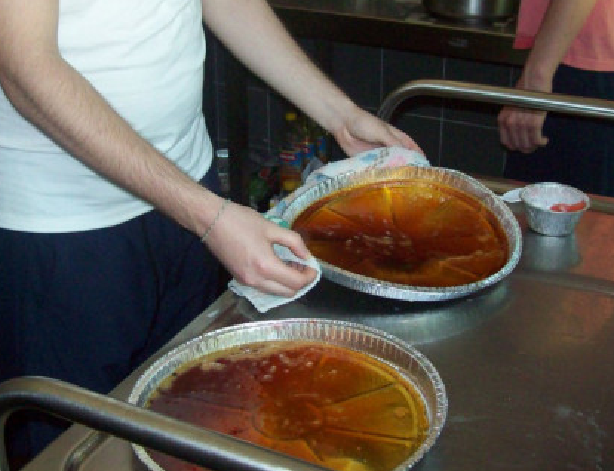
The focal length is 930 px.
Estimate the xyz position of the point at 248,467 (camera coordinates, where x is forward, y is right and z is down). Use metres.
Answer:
(0.69, -0.04, 0.17)

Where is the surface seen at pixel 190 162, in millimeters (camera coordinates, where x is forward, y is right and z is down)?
(1427, -181, -114)

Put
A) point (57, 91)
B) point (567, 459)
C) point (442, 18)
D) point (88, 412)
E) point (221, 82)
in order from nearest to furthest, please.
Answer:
point (88, 412) < point (567, 459) < point (57, 91) < point (442, 18) < point (221, 82)

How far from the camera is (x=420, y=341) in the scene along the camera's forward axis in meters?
1.07

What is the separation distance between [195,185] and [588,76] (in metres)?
1.07

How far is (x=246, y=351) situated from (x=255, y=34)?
0.60 m

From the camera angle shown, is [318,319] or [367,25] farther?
[367,25]

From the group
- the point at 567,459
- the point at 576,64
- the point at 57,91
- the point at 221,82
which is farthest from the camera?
the point at 221,82

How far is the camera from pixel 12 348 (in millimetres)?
1390

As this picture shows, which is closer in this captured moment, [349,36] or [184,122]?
[184,122]

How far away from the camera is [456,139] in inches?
115

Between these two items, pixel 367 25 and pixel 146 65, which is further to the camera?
pixel 367 25

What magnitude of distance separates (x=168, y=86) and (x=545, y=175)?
3.02ft

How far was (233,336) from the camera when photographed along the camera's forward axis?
104 centimetres

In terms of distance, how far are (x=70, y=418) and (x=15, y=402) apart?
0.05 meters

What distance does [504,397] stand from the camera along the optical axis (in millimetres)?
981

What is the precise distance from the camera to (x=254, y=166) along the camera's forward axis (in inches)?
121

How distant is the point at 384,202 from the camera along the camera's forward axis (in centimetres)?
131

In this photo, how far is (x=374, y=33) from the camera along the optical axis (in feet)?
7.73

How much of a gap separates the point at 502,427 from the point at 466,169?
2.09 m

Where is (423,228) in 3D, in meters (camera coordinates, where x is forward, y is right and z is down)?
(1.26, 0.16, -0.01)

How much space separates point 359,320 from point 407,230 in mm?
198

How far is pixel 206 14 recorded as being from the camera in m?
1.46
